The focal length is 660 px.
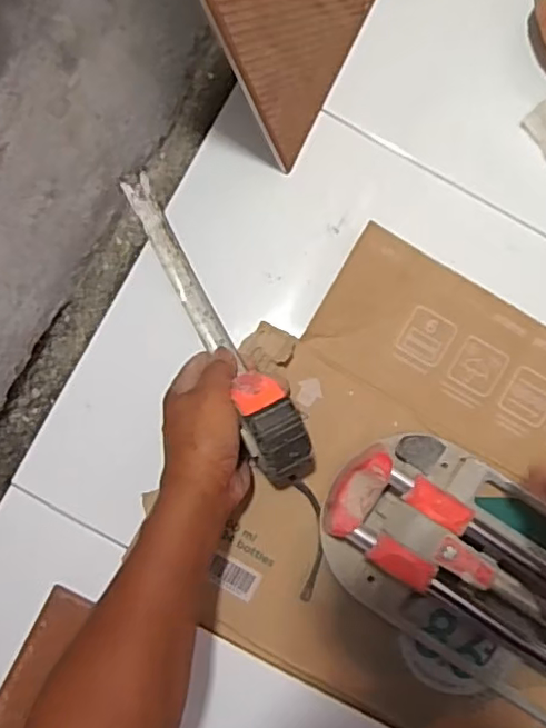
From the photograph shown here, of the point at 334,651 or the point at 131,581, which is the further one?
the point at 334,651

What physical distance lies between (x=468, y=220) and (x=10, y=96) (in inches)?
14.57

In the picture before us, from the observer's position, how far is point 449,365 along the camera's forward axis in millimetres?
546

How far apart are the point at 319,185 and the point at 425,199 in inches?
3.70

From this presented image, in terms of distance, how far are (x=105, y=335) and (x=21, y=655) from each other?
0.27 m

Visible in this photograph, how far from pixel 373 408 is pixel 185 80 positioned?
1.050 feet

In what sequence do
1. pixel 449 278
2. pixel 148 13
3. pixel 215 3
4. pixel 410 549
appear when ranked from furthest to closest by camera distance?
1. pixel 449 278
2. pixel 148 13
3. pixel 410 549
4. pixel 215 3

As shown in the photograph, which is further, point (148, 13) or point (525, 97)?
point (525, 97)

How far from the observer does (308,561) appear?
1.743 feet

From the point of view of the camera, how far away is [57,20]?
1.329 feet

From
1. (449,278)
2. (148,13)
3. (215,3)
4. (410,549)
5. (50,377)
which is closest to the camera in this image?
(215,3)

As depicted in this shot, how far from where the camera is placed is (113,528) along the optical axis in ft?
1.85

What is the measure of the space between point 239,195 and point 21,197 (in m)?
0.18

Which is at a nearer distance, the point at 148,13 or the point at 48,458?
the point at 148,13

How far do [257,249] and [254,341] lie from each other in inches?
3.03

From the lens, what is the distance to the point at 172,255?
0.53 metres

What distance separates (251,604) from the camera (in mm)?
529

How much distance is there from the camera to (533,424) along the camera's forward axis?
0.54m

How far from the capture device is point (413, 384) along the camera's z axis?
0.55 metres

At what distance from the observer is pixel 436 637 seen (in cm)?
52.2

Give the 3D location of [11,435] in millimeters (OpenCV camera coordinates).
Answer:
(-229, 66, 594)

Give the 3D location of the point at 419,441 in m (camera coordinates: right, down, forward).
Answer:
(0.114, 0.061, 0.501)

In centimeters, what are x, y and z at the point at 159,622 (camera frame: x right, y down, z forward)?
(-6.8, 15.8, 39.0)
